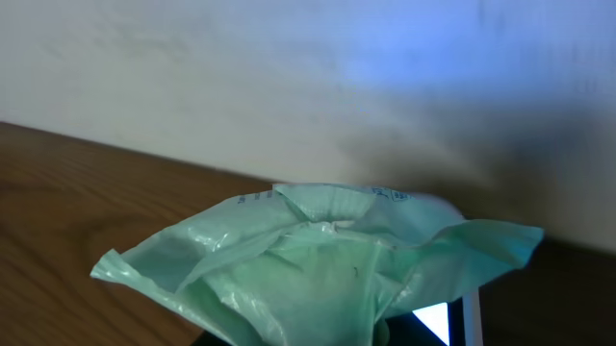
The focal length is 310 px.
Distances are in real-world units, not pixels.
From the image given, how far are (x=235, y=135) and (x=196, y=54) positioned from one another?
78 millimetres

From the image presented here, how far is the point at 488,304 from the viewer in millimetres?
207

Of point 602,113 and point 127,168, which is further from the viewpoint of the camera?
point 127,168

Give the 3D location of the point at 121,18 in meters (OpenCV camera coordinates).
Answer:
(-0.112, -0.094, 0.189)

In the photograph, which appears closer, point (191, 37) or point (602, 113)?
point (602, 113)

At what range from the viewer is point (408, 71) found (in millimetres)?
151

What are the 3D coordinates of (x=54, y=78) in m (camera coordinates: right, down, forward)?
(-0.234, -0.087, 0.289)

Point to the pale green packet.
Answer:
(318, 259)

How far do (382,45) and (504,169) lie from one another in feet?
0.349

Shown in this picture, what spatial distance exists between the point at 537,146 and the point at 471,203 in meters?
0.069

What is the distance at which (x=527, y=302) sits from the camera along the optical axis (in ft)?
0.664

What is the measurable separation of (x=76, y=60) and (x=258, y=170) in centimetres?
17.0

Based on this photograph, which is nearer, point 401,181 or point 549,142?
point 549,142

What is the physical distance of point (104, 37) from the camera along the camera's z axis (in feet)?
0.687

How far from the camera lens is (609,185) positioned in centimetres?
16.3

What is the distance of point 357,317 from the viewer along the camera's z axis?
63 millimetres

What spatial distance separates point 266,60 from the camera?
176 mm

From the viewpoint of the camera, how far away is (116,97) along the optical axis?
27.1 cm
